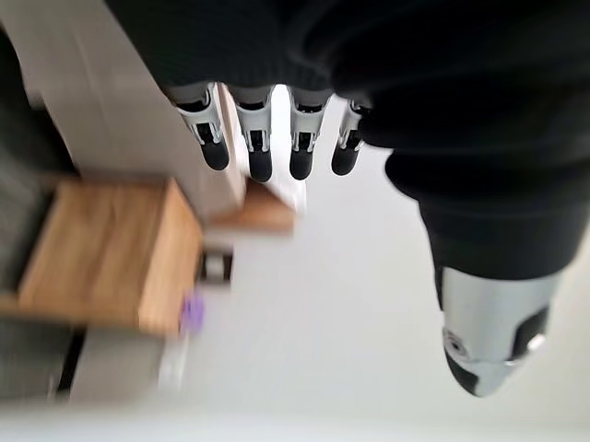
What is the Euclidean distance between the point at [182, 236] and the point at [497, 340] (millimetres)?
927 mm

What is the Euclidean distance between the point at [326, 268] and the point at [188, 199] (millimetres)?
536 mm

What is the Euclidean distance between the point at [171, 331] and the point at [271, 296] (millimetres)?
328 mm

